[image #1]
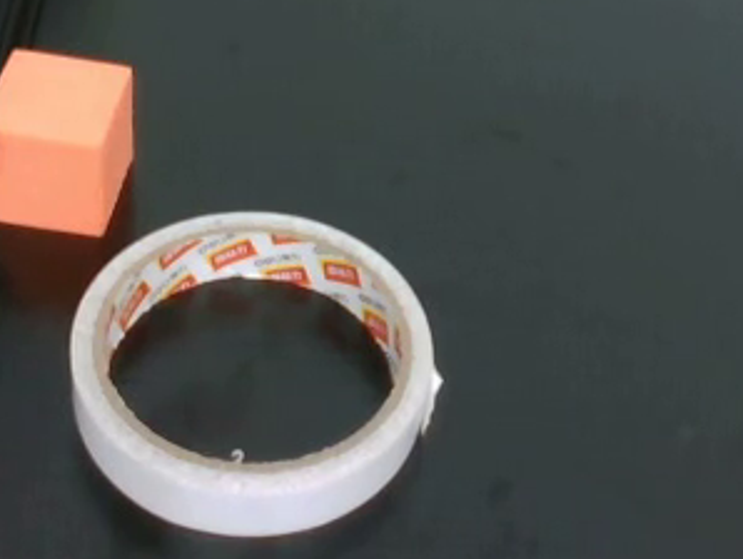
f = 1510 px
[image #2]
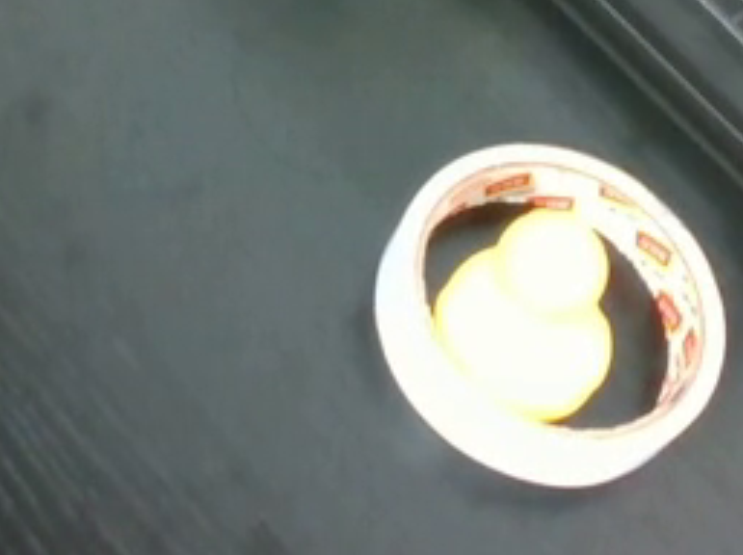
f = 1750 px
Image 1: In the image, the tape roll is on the left.
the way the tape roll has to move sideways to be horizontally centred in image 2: left.
